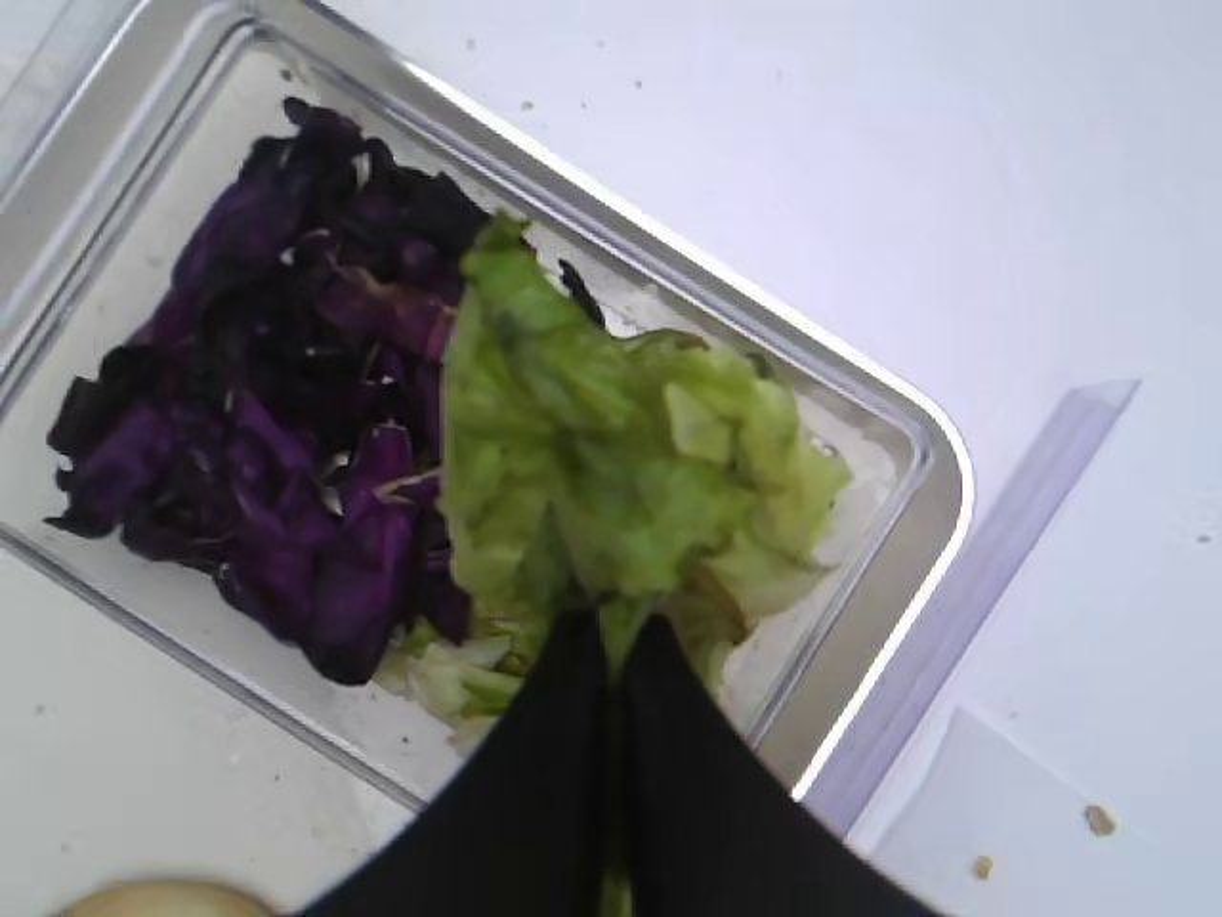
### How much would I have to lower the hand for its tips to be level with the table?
The tips are 13.9 cm up.

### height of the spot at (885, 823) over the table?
Its height is 0.0 cm.

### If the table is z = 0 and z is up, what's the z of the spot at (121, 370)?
It's 2.4 cm up.

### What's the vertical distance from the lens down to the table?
It's 26.0 cm up.

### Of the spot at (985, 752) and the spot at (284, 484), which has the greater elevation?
The spot at (284, 484) is higher.

